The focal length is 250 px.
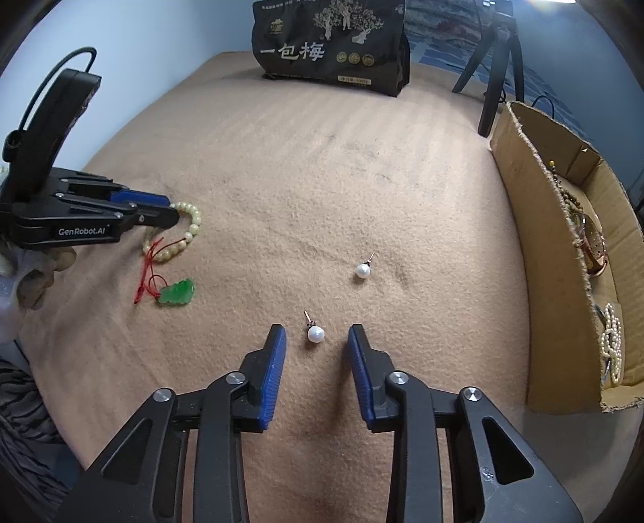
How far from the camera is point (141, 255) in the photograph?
167mm

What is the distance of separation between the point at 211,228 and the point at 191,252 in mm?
23

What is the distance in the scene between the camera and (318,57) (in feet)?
0.805

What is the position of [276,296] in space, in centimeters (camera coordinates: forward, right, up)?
(14.1, -2.4, -1.7)

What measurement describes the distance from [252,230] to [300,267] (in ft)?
0.149

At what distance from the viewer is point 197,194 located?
189mm

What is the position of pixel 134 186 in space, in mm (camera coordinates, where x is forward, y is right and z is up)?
(212, -206, 91)

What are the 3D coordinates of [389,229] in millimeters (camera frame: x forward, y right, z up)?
(154, 47, 25)

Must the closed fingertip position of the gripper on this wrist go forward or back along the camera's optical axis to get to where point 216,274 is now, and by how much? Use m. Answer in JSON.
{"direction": "forward", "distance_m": 0.022}

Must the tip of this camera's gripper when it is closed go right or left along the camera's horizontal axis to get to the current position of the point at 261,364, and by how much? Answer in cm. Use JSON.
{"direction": "left", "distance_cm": 2.2}

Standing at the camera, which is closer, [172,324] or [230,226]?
[172,324]

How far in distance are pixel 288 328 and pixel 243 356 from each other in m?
0.030

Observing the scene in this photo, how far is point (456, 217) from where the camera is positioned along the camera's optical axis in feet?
0.507

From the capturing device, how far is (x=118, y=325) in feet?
0.465

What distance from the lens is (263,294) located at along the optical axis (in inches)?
5.58

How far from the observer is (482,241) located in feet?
0.471

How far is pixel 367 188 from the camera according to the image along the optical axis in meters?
0.172

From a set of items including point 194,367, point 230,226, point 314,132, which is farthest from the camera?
point 314,132

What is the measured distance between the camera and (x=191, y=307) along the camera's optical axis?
14.3 centimetres

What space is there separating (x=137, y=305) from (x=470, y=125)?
1.242ft

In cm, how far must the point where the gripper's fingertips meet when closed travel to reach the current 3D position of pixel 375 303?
3.5

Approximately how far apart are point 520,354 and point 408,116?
0.247m

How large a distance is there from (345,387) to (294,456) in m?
0.047

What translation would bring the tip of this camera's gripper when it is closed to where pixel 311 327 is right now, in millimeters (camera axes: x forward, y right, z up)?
(-3, -4, 5)

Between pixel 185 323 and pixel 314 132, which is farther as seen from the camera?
pixel 314 132

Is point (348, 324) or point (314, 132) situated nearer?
point (348, 324)

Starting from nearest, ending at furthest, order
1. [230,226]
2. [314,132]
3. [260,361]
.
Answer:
[260,361], [230,226], [314,132]
